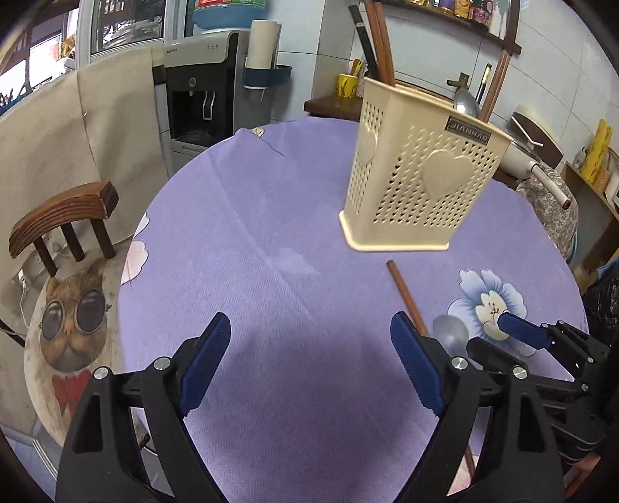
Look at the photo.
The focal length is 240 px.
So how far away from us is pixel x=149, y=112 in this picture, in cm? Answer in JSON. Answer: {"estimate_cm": 61.7}
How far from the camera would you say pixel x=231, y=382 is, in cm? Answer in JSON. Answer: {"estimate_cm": 13.5}
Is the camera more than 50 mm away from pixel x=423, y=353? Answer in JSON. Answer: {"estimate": true}
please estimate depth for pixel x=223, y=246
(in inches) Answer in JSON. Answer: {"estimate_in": 8.4}
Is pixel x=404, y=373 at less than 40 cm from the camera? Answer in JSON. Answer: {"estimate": true}
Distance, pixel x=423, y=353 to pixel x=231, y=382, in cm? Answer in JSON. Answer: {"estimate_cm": 12.1}
